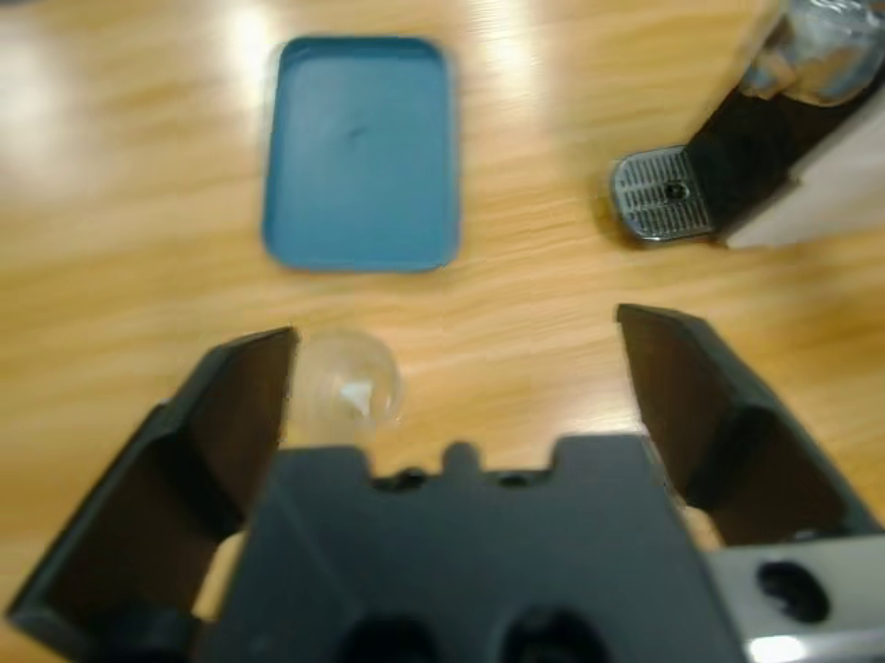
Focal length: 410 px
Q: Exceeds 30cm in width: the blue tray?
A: no
